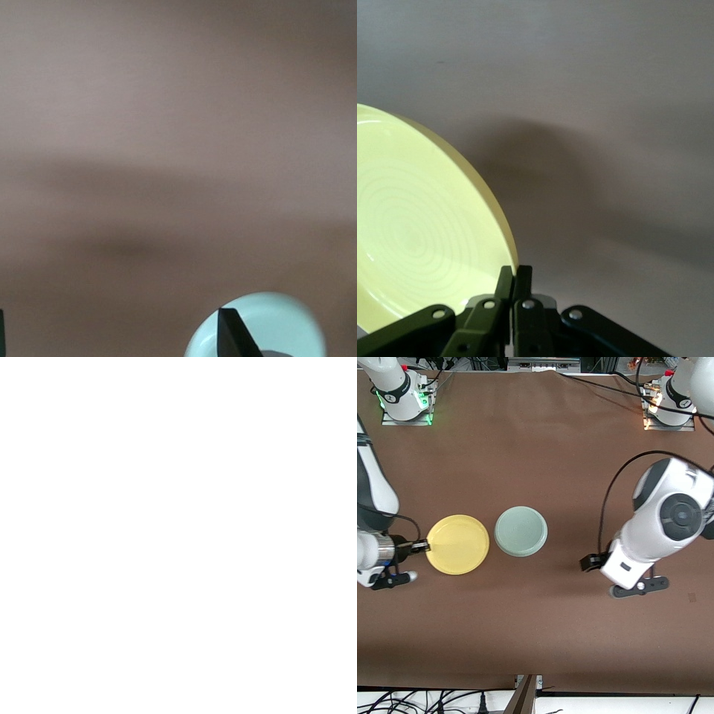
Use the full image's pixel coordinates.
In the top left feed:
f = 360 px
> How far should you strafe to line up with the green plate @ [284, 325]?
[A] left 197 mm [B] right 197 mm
B
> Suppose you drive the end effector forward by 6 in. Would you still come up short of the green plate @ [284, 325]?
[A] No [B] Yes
B
